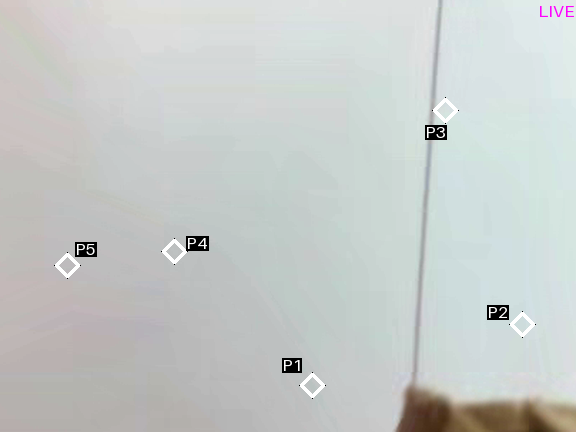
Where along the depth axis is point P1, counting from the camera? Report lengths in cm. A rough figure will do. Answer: 56 centimetres
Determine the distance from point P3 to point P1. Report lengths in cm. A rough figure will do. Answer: 24 centimetres
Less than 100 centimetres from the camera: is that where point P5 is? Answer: yes
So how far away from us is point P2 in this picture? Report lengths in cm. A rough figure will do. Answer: 72 centimetres
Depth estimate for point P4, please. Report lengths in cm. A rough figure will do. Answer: 49 centimetres
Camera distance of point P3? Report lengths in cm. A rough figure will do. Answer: 67 centimetres
